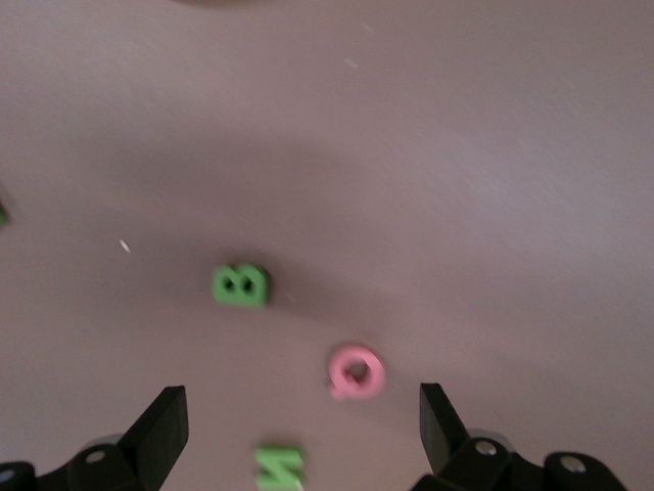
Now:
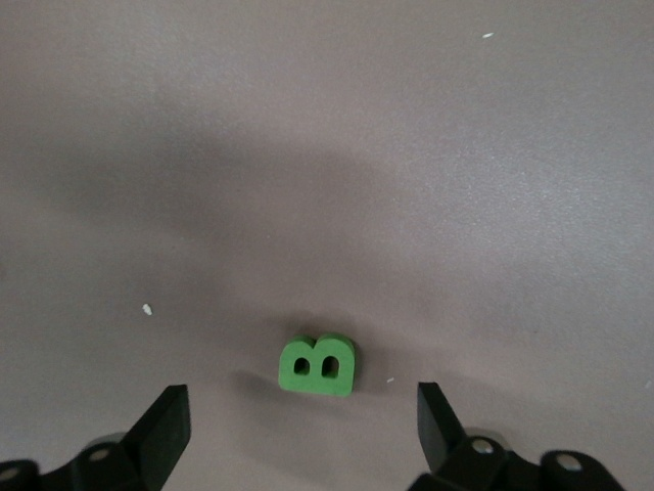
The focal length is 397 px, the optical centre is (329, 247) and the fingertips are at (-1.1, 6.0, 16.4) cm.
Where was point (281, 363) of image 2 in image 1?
[213, 281]
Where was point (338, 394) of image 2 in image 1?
[254, 305]
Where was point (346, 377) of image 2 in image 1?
[261, 296]
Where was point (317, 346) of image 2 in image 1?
[239, 272]
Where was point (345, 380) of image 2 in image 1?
[260, 297]
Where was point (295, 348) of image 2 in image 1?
[224, 271]
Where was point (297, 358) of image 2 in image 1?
[225, 279]
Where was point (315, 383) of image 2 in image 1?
[237, 297]
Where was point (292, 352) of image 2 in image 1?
[221, 274]
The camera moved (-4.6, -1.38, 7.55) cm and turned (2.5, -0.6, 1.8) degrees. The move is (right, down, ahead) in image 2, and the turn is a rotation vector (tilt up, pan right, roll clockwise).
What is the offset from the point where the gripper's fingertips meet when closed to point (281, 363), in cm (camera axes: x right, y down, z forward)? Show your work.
Same point in image 1: (213, 281)
Lens distortion: small
With the camera's turn undone = (213, 281) rotated by (-2.5, 0.6, -1.8) degrees = (218, 302)
Disparity in x = 218 − 281 = -63 px
Pixels from centre = 218 − 329 = -111 px
Depth = (focal length × move right − pixels from centre × move ahead) / disparity = (397 × (-4.6) − (-111) × 7.55) / (-63) = (-1826.2 − (-838.05)) / (-63) = -988.15 / (-63) = 15.7 cm
Right of the camera = (x − centre x) × depth / focal length = (281 − 329) × 15.7 / 397 = -1.9 cm
Down from the camera = (y − centre y) × depth / focal length = (363 − 247) × 15.7 / 397 = 4.6 cm
From the fingertips = (right, down, depth) − fingertips = (-1.9, 4.6, 15.7) − (-1.1, 6.0, 16.4) = (-0.8, -1.4, -0.7) cm
Between the fingers? maybe
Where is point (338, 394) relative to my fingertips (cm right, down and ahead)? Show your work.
Same point in image 1: (254, 305)
Lens distortion: small
With the camera's turn undone = (254, 305) rotated by (-2.5, 0.6, -1.8) degrees = (260, 325)
Disparity in x = 260 − 338 = -78 px
Pixels from centre = 260 − 329 = -69 px
Depth = (focal length × move right − pixels from centre × move ahead) / disparity = (397 × (-4.6) − (-69) × 7.55) / (-78) = (-1826.2 − (-520.95)) / (-78) = -1305.25 / (-78) = 16.7 cm
Right of the camera = (x − centre x) × depth / focal length = (338 − 329) × 16.7 / 397 = 0.4 cm
Down from the camera = (y − centre y) × depth / focal length = (394 − 247) × 16.7 / 397 = 6.2 cm
From the fingertips = (right, down, depth) − fingertips = (0.4, 6.2, 16.7) − (-1.1, 6.0, 16.4) = (1.5, 0.2, 0.3) cm
Between the fingers? yes
